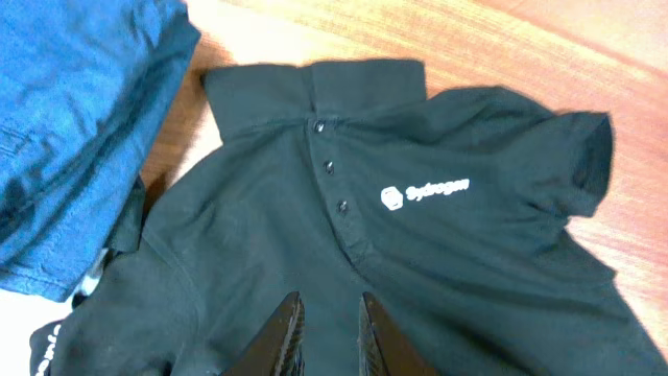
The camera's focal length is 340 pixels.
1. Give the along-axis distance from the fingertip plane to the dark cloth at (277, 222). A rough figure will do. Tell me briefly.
About 18 centimetres.
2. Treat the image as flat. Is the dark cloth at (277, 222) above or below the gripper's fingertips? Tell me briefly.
The dark cloth at (277, 222) appears above the gripper's fingertips in the image.
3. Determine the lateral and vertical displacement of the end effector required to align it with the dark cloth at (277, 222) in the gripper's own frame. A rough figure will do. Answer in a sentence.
Move the gripper 5 centimetres to the left and 8 centimetres down.
